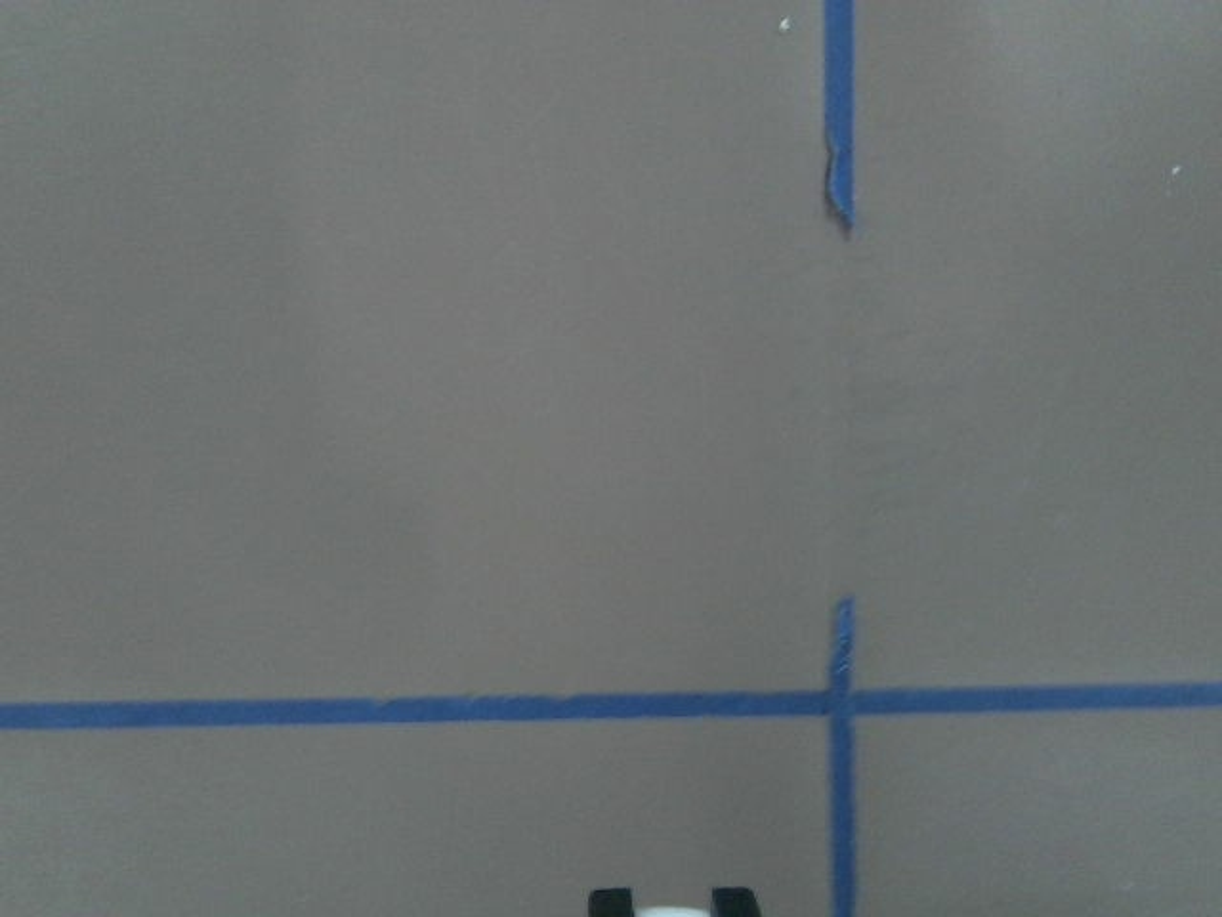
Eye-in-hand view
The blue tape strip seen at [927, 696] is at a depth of 336 mm.
